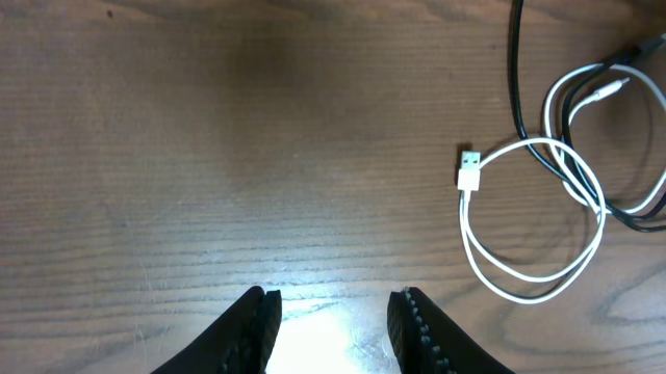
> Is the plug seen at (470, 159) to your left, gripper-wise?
Nope
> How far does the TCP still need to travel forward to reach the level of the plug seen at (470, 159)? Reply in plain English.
Moving straight along its axis, the tool tip reaches the level of the plug seen at (470, 159) after 0.15 m.
